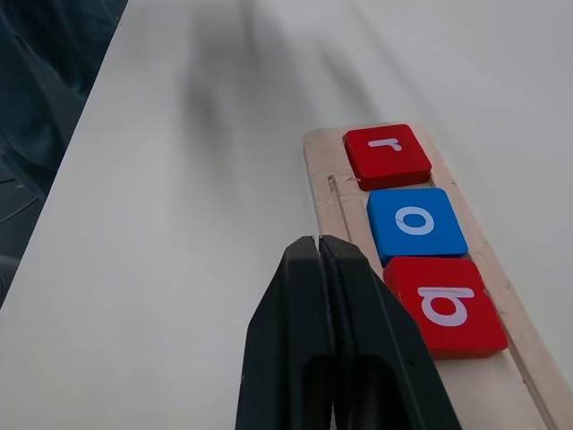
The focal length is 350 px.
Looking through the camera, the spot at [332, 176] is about 15.4 centimetres away.
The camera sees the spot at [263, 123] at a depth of 19.7 centimetres.
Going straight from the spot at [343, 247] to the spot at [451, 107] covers 14.7 centimetres.
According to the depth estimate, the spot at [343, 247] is 9.0 centimetres from the camera.
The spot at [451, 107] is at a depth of 19.4 centimetres.
